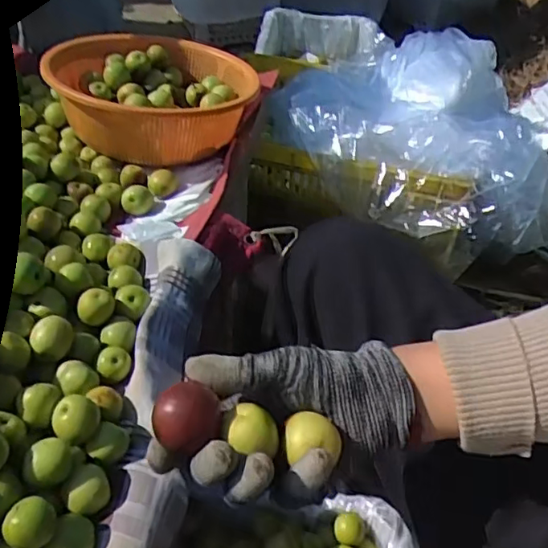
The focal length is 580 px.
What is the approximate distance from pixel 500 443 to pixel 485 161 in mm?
703

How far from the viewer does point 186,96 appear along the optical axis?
851 mm

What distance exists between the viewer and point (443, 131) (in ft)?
3.211

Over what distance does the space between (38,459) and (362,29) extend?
1.700 metres

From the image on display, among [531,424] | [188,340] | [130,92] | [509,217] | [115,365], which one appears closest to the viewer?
[531,424]

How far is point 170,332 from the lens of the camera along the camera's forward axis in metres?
0.548

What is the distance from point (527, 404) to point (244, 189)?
757 millimetres

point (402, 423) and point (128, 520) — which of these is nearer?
point (402, 423)

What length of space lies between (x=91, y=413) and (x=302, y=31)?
1.614 metres

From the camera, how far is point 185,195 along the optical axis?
71.0 cm

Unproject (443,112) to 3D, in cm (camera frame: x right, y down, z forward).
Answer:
(28.5, -27.3, 97.9)

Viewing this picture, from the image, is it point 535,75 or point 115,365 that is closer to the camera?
point 115,365

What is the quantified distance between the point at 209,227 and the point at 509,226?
0.536m

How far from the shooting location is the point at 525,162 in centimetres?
93.5

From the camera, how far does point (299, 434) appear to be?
12.44 inches

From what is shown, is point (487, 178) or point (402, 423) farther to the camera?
point (487, 178)

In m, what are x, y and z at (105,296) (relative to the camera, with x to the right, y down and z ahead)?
(-0.153, 0.020, 0.530)

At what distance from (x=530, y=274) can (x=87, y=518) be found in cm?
97.7

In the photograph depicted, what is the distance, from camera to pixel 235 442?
0.304m

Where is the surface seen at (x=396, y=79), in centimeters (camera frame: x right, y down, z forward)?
(22.7, -36.1, 107.7)

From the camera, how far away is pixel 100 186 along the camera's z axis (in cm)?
70.6

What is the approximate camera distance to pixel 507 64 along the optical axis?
2105 millimetres

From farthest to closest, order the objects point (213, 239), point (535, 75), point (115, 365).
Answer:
point (535, 75), point (213, 239), point (115, 365)
